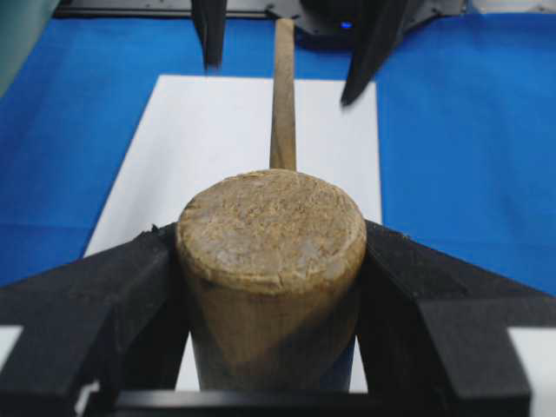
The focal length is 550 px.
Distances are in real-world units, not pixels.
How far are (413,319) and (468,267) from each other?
0.077ft

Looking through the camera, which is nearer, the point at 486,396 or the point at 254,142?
the point at 486,396

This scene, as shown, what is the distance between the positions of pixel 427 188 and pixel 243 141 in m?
0.163

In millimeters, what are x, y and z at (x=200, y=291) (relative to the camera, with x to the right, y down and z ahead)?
(-14, 18, 117)

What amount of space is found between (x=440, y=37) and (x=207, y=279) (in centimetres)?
56.7

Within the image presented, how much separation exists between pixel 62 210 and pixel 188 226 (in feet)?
1.166

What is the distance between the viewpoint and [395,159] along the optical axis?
0.478 meters

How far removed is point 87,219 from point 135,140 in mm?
95

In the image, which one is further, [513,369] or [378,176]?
[378,176]

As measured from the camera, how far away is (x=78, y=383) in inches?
3.42

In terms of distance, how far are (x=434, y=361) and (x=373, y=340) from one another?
0.040 metres

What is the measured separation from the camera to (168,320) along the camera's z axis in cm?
13.2

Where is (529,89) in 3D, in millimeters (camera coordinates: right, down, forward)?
(255, -113, 540)

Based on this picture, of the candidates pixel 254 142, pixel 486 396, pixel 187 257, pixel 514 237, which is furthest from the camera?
pixel 254 142

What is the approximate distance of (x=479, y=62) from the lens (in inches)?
22.53

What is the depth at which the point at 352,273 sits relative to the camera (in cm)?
11.7

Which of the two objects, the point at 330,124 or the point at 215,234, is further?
the point at 330,124

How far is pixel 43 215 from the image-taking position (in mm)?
445

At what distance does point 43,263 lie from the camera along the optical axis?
1.351 feet

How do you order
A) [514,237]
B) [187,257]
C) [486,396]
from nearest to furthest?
[486,396] → [187,257] → [514,237]

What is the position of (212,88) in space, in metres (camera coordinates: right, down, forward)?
(-0.056, -0.116, 0.550)

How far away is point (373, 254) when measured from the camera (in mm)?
121

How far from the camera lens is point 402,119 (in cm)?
51.5
